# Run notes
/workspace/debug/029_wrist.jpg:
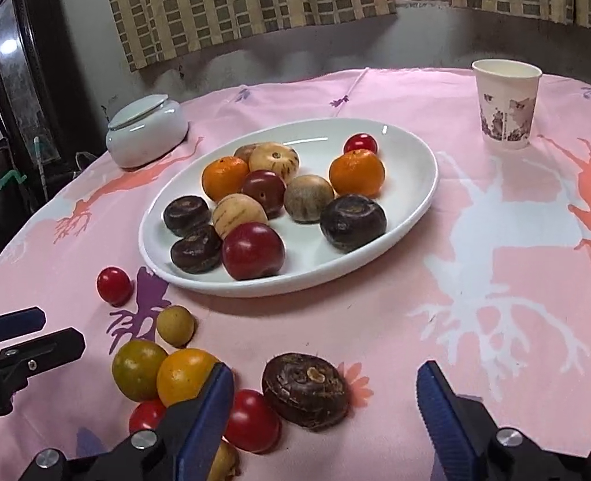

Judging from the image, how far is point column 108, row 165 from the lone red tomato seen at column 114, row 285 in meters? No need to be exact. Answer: 0.39
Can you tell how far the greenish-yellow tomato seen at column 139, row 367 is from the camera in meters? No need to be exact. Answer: 0.18
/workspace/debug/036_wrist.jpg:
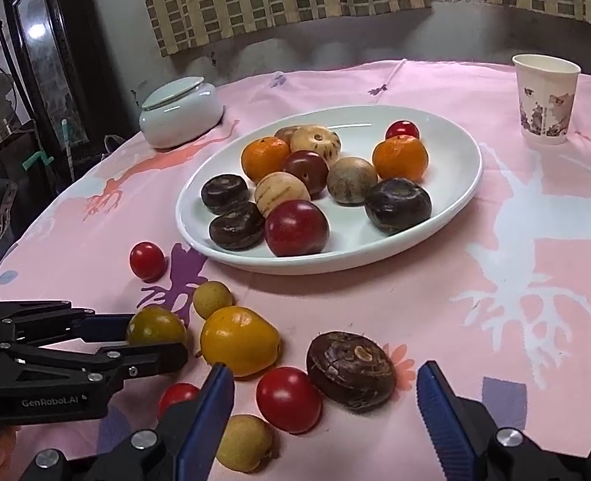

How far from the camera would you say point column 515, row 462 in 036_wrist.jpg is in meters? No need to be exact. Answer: 0.06
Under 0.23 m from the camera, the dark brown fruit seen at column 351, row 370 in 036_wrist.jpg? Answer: Yes
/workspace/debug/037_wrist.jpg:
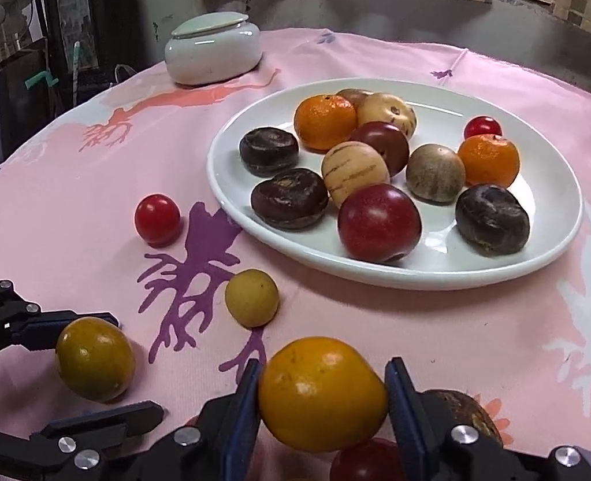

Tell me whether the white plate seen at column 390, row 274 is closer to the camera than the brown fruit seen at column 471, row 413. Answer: No
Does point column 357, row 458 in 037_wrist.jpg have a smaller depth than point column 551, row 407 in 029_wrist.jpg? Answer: Yes
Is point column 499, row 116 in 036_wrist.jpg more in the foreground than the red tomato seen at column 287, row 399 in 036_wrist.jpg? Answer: No
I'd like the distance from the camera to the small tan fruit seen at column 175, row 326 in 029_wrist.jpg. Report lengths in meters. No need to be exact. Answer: 0.21
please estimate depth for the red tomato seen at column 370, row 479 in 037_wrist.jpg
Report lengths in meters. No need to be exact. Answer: 0.09
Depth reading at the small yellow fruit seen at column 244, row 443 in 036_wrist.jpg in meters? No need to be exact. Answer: 0.14
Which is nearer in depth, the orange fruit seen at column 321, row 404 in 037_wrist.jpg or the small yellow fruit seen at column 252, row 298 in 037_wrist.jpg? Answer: orange fruit
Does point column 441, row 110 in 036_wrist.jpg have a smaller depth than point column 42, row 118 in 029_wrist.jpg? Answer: Yes
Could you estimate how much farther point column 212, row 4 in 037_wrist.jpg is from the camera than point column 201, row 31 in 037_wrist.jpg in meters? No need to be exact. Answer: 0.68
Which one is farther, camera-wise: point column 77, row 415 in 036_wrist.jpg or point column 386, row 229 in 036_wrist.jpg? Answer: point column 386, row 229 in 036_wrist.jpg
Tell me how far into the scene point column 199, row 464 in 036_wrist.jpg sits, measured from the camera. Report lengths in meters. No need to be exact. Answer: 0.08
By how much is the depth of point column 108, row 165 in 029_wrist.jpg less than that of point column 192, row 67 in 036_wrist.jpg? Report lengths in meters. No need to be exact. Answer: 0.66
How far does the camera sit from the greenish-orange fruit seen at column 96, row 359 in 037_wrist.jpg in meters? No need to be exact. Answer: 0.13
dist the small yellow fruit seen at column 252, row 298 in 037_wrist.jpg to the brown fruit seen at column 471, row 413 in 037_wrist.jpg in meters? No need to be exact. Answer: 0.10
